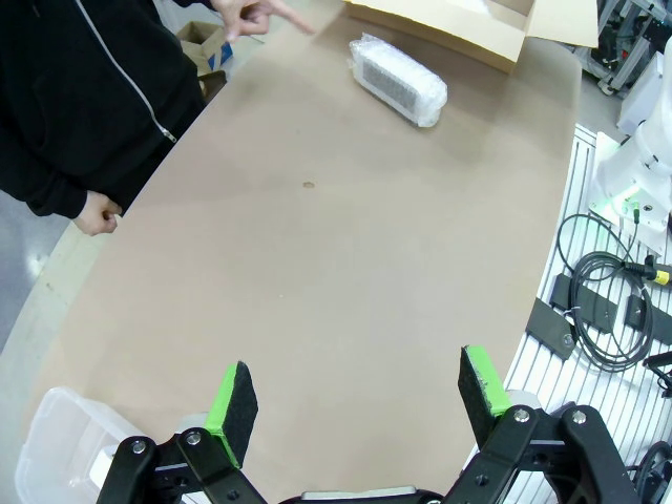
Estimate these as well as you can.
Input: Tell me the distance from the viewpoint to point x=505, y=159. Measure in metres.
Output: Around 0.543 metres.
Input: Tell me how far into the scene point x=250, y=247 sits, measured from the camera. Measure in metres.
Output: Around 0.508 metres.
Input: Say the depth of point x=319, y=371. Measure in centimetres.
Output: Around 45.2 centimetres.
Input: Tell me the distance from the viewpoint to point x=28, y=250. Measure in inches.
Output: Around 57.6 inches.
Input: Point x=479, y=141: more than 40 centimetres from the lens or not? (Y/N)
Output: Y.
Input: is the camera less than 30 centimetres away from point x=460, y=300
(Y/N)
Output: N.
